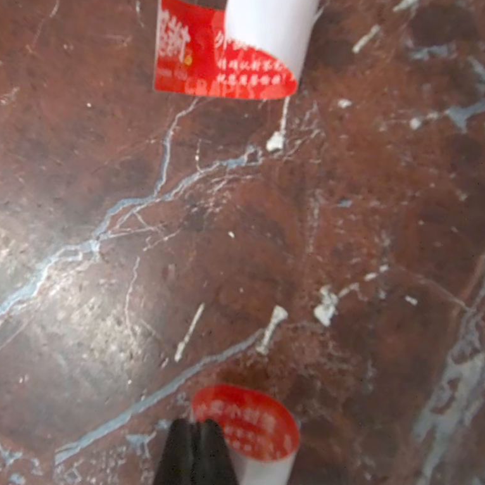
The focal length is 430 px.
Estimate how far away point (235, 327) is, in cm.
11.1
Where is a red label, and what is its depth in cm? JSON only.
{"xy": [258, 423], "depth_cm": 10.5}
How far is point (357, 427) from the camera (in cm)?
10.8
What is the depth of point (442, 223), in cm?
10.4
